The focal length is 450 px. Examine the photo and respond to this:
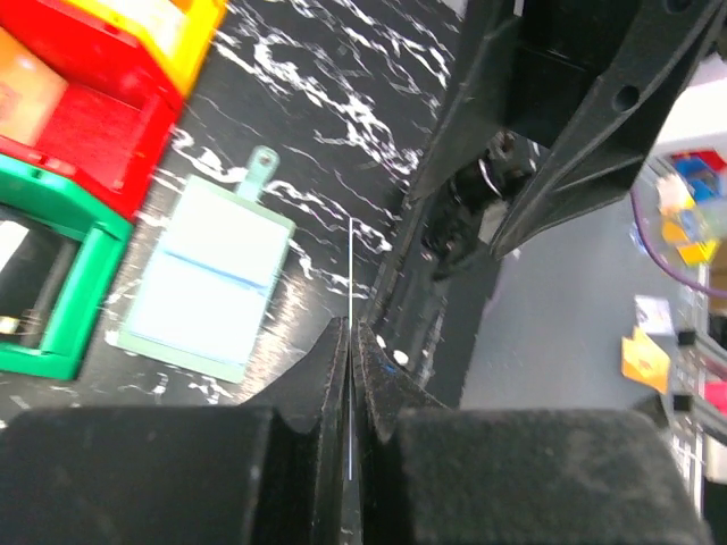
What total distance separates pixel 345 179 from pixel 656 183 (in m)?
0.61

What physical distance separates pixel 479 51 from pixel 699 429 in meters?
0.75

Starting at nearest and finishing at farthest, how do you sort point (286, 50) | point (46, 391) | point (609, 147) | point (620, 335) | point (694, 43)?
1. point (694, 43)
2. point (609, 147)
3. point (46, 391)
4. point (286, 50)
5. point (620, 335)

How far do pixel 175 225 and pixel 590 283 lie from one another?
552 millimetres

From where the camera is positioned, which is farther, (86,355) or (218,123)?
(218,123)

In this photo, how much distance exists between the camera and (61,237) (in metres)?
0.34

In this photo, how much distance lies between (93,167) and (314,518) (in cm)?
38.5

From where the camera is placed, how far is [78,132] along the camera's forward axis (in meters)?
0.36

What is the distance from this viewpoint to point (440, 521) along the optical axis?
29 millimetres

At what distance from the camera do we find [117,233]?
325 mm

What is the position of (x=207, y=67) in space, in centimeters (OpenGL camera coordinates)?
(-14.3, 20.2, -42.8)

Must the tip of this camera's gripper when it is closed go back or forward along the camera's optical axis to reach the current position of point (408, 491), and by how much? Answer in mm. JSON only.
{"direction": "back", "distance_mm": 117}

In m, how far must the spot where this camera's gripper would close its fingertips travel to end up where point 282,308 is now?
0.27

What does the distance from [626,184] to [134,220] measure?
0.35 m

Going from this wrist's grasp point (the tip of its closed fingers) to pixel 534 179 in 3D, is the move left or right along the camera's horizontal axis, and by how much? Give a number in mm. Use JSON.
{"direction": "right", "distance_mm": 79}

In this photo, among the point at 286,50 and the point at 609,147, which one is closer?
the point at 609,147

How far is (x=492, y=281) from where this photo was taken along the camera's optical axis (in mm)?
542

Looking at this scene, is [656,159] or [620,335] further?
[656,159]

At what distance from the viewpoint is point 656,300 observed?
699mm

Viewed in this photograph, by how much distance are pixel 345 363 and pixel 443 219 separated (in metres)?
0.43

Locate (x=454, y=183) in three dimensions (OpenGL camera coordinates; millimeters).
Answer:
(116, 108, -519)

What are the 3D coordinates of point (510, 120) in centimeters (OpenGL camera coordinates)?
(8.6, 8.6, -24.6)

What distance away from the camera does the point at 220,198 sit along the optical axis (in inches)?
15.78

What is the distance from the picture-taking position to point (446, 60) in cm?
58.7

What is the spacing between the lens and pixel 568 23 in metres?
0.19

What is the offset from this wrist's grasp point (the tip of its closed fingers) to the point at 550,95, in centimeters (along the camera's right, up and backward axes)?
(9.9, 10.8, -7.0)

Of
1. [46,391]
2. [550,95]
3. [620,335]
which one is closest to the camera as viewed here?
[550,95]
